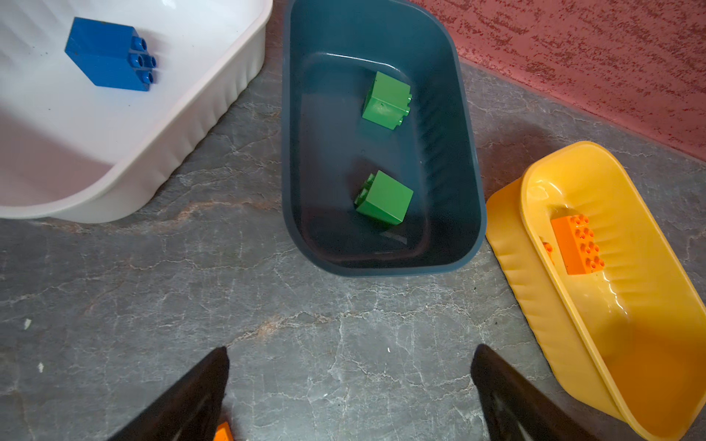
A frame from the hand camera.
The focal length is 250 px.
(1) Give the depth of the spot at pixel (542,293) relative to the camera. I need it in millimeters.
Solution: Maybe 228 millimeters.
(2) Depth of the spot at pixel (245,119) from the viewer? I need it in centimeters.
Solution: 24.1 centimeters from the camera.
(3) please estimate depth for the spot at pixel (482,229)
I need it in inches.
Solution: Roughly 7.9 inches from the viewpoint.
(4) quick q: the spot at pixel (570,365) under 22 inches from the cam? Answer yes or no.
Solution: Yes.
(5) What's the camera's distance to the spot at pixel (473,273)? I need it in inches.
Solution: The depth is 10.5 inches.
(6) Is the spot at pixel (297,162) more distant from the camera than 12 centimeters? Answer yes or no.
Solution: Yes.
